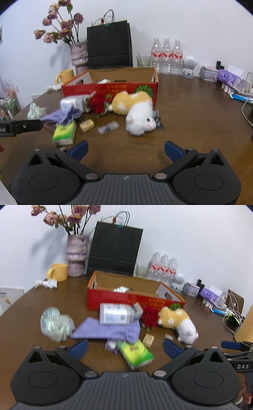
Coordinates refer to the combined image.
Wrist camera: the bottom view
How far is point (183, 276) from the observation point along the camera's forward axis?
739 mm

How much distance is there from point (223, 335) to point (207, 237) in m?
0.780

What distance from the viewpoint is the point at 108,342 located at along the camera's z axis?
0.243 metres

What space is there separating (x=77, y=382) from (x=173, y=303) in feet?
1.255

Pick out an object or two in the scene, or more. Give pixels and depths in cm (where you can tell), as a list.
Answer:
- red cardboard box (126, 301): 34.9 cm
- purple cloth (107, 329): 24.9 cm
- yellow mug (57, 272): 48.7 cm
- white crumpled tissue (121, 289)
- white bottle (116, 313): 28.5 cm
- yellow-and-white plush (178, 322): 32.3 cm

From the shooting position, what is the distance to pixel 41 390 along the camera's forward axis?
36mm

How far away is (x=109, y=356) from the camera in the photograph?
0.224m

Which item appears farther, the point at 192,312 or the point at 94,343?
the point at 192,312

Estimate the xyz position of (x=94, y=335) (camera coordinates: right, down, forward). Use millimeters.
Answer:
(-62, 49, 224)

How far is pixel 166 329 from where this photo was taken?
344 millimetres

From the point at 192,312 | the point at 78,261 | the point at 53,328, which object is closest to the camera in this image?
the point at 53,328

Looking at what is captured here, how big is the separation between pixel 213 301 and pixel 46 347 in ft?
2.847

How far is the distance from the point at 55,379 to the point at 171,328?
34.7cm

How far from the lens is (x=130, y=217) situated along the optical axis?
56.6 centimetres

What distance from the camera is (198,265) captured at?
0.764m

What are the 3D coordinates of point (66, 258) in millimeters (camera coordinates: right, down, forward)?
(-327, -290, 545)

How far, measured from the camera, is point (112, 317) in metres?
0.282

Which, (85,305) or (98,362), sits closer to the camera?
(98,362)
